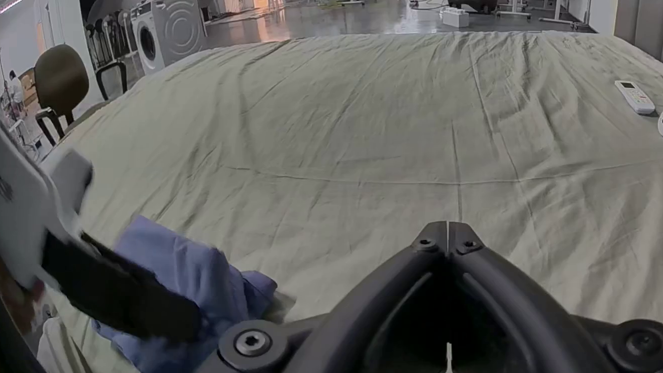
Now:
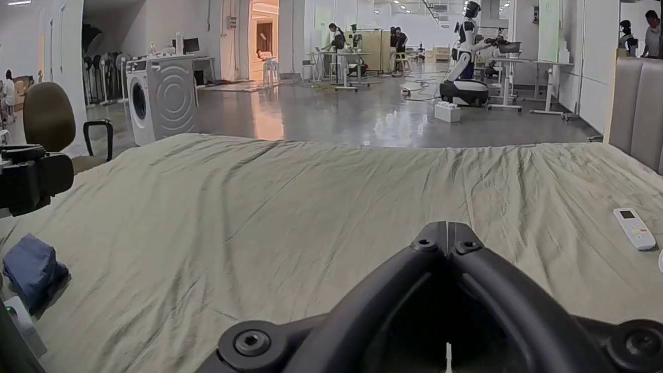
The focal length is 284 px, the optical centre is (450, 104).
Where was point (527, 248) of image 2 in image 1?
[529, 100]
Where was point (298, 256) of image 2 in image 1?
[311, 113]
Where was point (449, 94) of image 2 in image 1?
[458, 1]
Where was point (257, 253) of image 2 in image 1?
[272, 117]
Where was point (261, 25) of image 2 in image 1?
out of view
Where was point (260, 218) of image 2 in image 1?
[275, 93]
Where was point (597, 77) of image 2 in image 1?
out of view
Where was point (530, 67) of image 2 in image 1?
out of view
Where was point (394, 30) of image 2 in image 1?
out of view
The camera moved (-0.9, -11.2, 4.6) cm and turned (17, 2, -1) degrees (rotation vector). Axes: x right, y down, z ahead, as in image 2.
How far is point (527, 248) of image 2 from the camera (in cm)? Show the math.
Same point in image 1: (529, 100)
Lens distortion: too large to triangulate
Depth ≈ 46.9 cm
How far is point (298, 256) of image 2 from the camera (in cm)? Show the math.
Same point in image 1: (311, 113)
Lens distortion: too large to triangulate
Depth ≈ 40.7 cm
